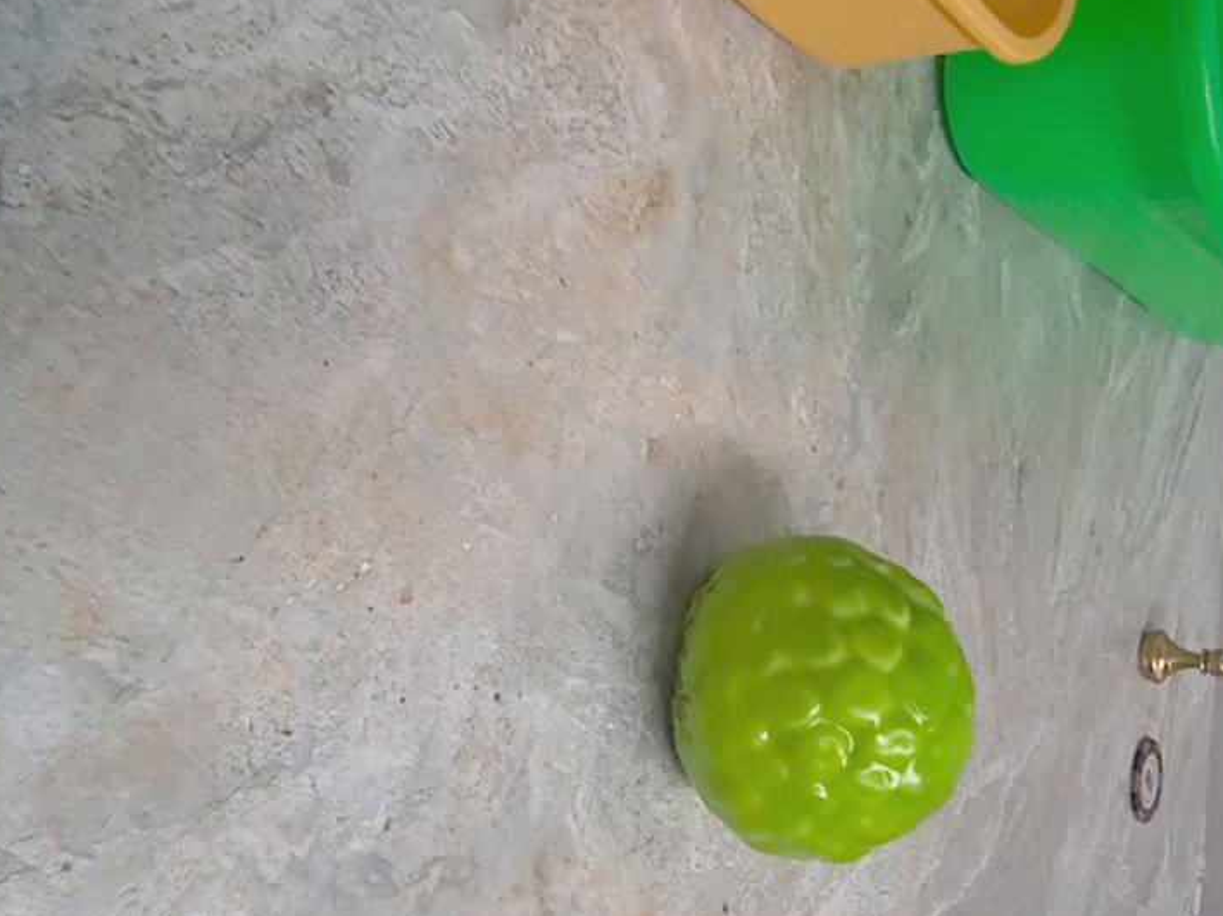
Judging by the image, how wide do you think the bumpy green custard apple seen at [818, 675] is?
6.9 centimeters.
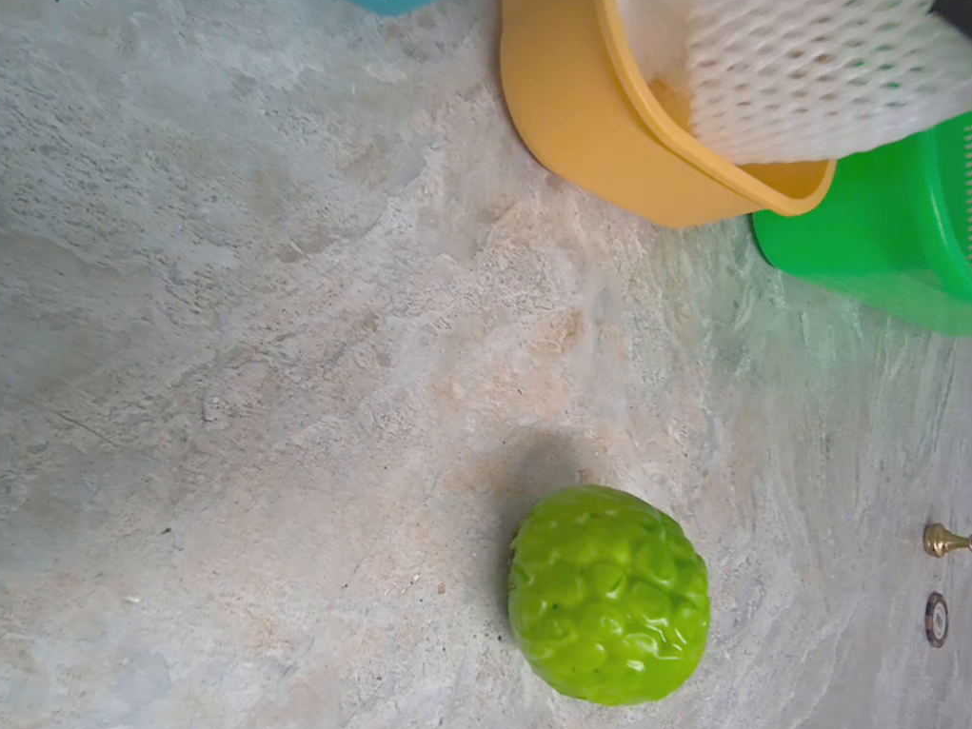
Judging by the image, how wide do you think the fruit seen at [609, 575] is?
6.6 centimeters.
